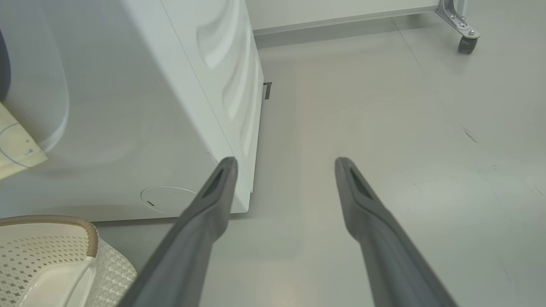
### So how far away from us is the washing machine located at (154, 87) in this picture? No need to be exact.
9 inches

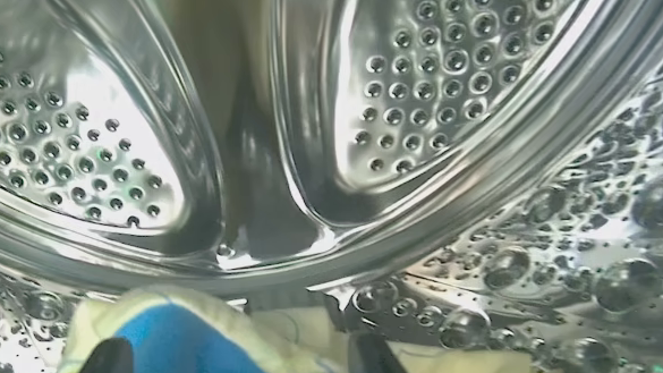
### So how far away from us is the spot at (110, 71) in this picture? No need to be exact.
12 inches

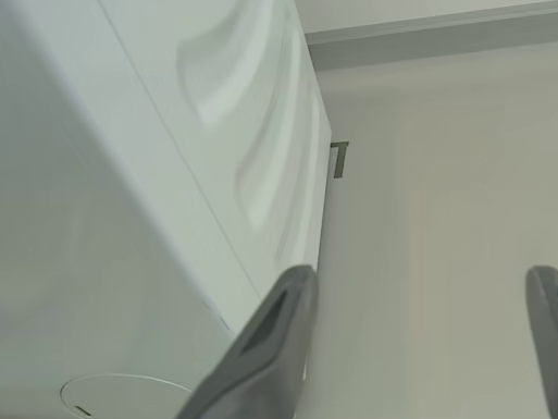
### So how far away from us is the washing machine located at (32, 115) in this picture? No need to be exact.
9 inches

